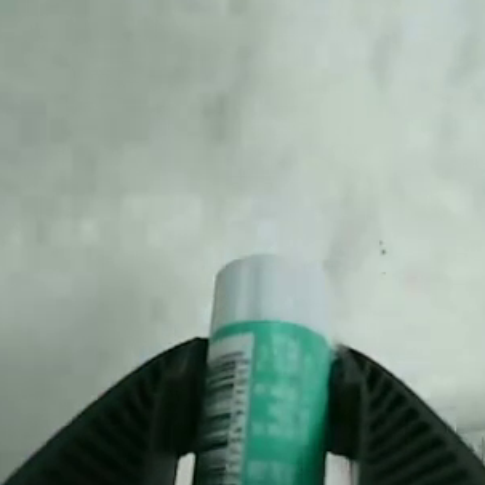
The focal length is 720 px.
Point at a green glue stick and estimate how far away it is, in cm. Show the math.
Location: (261, 479)
Endpoints: (195, 453), (325, 461)
Apparent size = sqrt((325 - 195)^2 + (461 - 453)^2) = 130 px
Physical size ≈ 2.0 cm
Depth = focal length * physical size / apparent size = 720 * 2.0 / 130 = 11.1 cm
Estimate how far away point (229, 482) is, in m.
0.11
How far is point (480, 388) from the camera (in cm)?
17.5
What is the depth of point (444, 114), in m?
0.16
